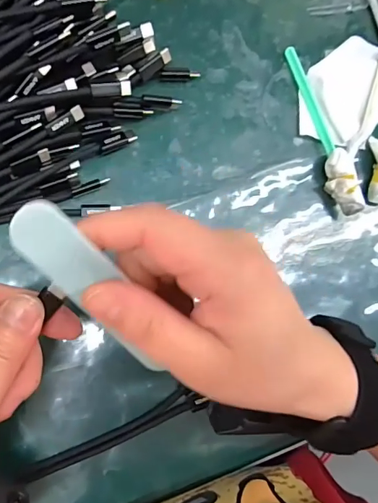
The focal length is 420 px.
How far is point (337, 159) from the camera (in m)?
0.276
